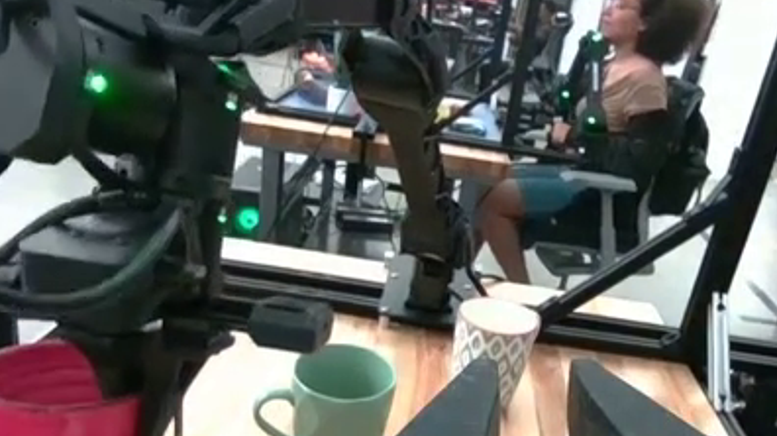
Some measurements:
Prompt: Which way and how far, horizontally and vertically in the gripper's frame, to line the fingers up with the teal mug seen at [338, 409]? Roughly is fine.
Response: 13 cm to the left; 21 cm down

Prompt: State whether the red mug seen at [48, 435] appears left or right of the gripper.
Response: left

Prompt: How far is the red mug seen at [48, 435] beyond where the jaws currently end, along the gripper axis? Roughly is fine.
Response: 16 cm

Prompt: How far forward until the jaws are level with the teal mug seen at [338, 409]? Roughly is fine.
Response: 34 cm

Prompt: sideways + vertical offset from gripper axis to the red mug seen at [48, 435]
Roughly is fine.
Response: 22 cm to the left; 12 cm down

